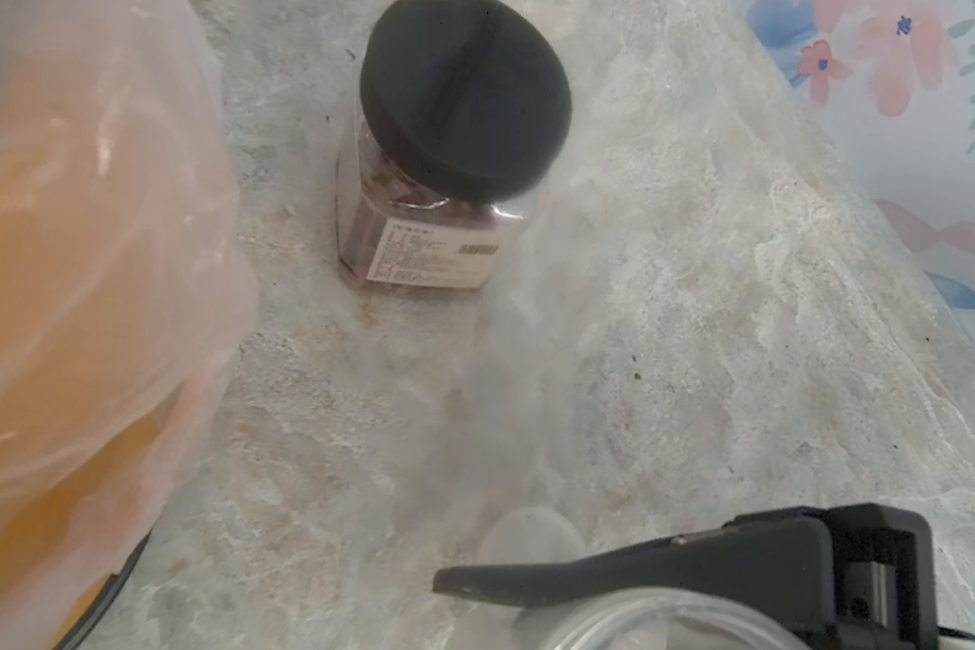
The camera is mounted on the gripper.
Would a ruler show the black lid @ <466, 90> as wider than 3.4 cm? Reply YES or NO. YES
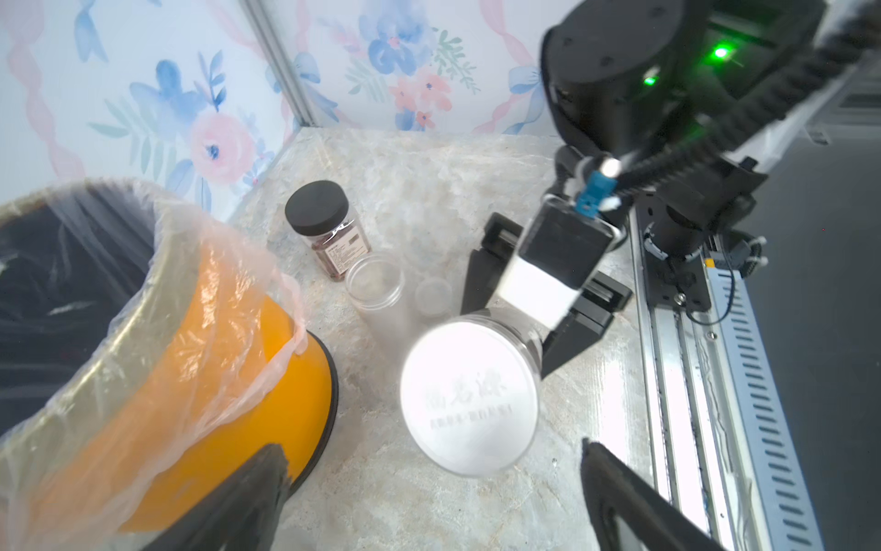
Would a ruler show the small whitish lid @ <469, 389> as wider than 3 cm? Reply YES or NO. YES
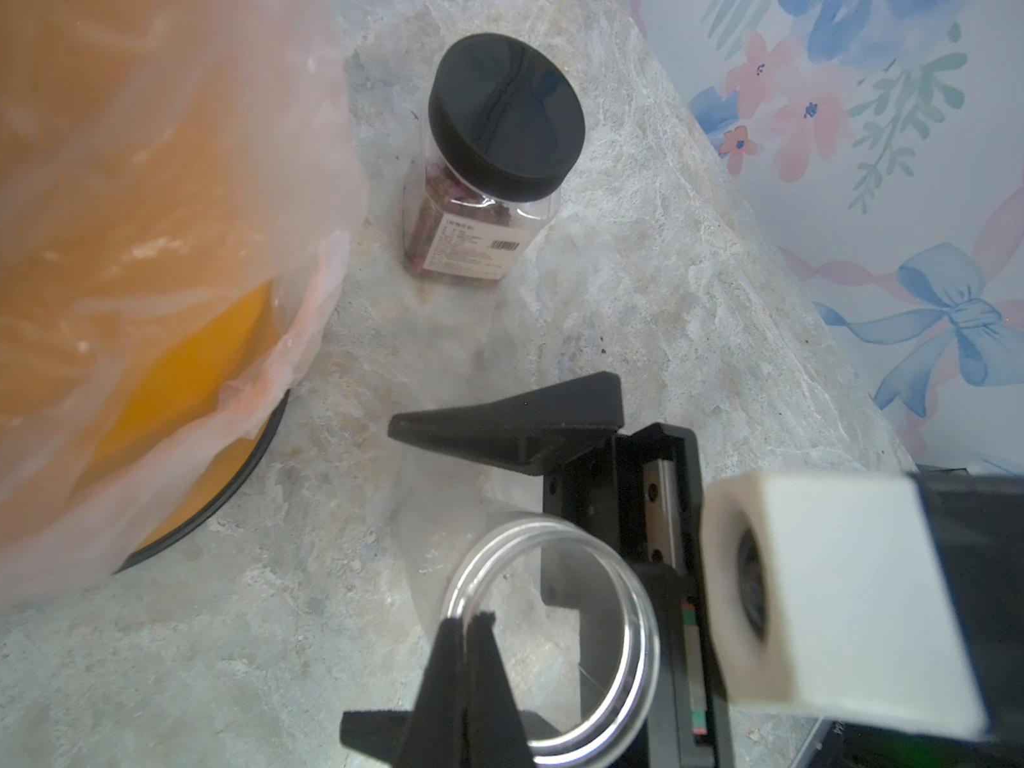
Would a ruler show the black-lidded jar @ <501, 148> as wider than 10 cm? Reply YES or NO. NO
